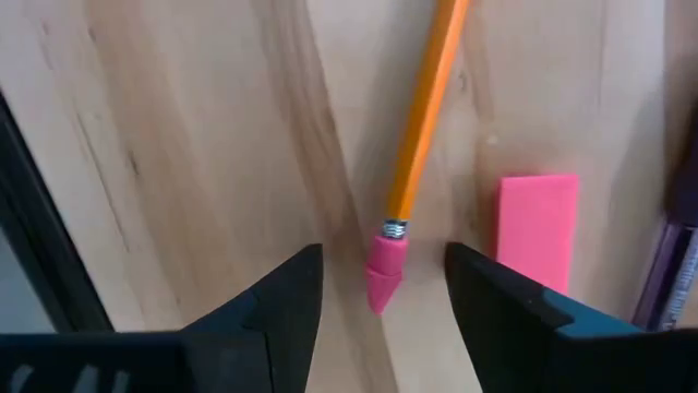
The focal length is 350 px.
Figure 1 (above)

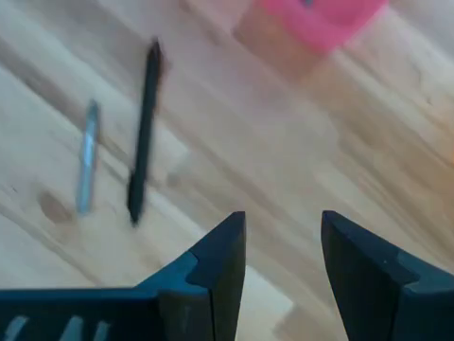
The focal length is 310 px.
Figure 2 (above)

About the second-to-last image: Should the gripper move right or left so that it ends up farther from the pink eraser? left
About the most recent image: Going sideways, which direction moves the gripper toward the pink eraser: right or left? right
